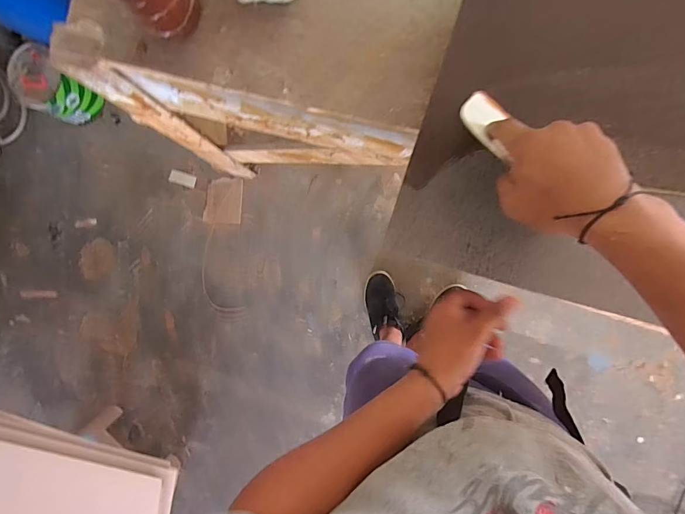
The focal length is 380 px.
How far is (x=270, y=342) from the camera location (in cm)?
131.5

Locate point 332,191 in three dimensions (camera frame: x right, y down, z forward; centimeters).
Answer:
(-4.1, -22.3, 132.2)

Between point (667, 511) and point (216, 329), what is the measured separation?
162.8 centimetres

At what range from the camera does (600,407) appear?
1.311 metres

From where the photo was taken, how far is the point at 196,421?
1.332 meters

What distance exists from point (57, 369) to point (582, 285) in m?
1.732

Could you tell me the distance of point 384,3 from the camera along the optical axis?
488mm

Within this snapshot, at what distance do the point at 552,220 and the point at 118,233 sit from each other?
145.8cm

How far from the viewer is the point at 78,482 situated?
1.298m

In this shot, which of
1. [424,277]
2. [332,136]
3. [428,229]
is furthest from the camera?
[424,277]

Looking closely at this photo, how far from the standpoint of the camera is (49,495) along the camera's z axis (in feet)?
3.983

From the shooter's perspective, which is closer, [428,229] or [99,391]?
[428,229]

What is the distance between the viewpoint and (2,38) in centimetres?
123.4

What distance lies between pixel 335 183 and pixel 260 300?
485 mm

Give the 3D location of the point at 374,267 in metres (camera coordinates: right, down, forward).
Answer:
(0.103, 0.037, 1.291)

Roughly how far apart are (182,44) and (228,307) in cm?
97.3

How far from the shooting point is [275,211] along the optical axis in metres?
1.329

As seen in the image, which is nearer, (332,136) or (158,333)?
(332,136)

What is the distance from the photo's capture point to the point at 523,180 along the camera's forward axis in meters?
0.321

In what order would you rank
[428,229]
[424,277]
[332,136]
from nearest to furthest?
[428,229] < [332,136] < [424,277]

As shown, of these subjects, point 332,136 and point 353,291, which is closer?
point 332,136

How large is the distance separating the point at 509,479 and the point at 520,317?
1167 millimetres

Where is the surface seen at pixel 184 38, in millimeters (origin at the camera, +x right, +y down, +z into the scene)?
(-210, -288, 498)
